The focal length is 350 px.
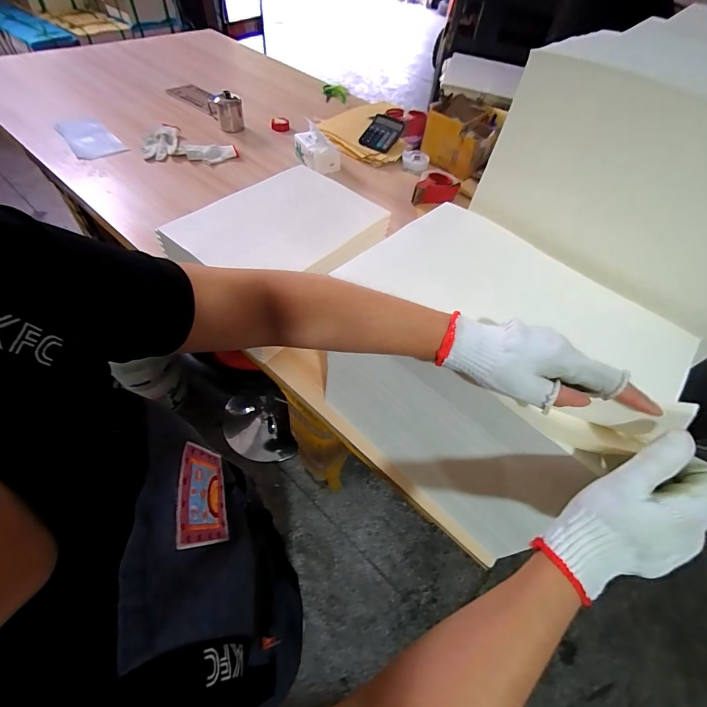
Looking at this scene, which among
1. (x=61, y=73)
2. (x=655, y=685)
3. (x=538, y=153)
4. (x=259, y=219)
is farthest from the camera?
(x=61, y=73)

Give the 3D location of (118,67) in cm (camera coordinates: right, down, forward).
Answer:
(-97.6, -119.1, 147.0)

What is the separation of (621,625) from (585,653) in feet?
0.589

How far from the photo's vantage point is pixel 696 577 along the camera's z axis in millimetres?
1372

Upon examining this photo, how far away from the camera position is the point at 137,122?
1.227 metres

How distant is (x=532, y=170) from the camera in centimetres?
49.0

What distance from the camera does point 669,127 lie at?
1.291ft

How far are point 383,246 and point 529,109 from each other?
0.239 m

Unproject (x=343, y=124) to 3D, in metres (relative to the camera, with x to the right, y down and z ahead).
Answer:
(-0.037, -0.846, 1.305)

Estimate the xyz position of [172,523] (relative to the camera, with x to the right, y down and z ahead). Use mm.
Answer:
(-136, 128, 265)

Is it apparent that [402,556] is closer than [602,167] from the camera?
No

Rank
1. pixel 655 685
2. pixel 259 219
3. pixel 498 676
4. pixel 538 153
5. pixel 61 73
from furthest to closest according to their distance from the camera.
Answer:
pixel 61 73
pixel 655 685
pixel 259 219
pixel 538 153
pixel 498 676

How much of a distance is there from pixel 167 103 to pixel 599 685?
247.5 centimetres

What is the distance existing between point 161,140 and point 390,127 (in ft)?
2.559

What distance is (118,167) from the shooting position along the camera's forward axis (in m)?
1.064

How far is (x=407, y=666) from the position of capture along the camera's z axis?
27.1 cm

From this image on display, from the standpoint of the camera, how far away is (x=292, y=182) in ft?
2.558

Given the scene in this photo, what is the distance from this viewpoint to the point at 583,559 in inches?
10.28

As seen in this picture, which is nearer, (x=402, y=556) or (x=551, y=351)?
(x=551, y=351)

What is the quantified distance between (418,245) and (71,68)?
1.879 m

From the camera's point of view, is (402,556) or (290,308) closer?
(290,308)

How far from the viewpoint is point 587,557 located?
261mm

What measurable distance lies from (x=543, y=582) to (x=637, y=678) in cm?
146.8
